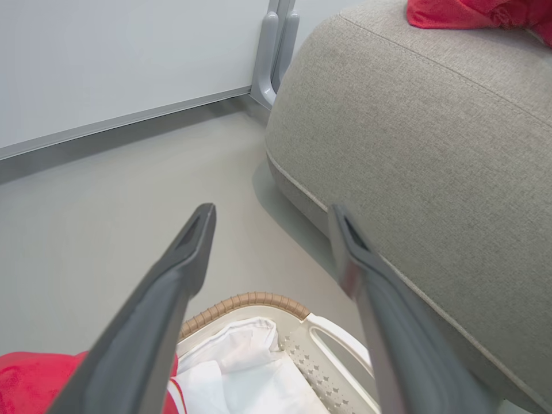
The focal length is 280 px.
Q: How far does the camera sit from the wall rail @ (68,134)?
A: 0.428 m
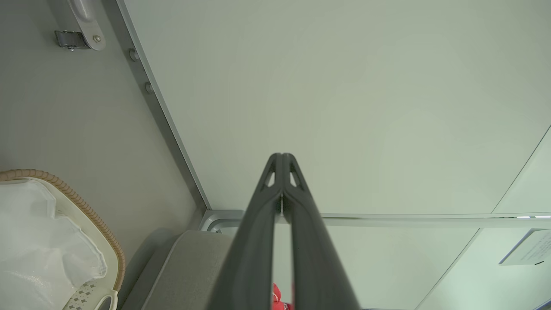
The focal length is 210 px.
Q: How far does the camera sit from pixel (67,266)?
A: 0.359 m
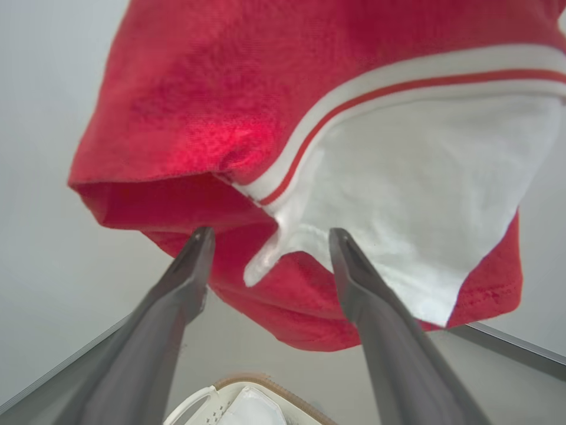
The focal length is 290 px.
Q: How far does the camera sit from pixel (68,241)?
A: 0.461 m
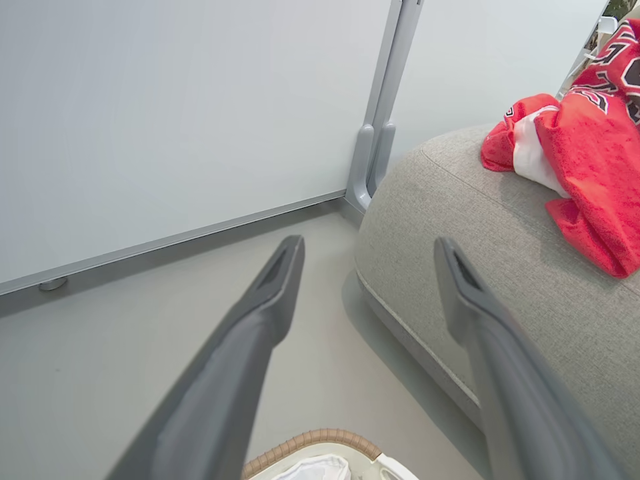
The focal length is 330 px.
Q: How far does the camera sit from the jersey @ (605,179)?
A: 0.251 m
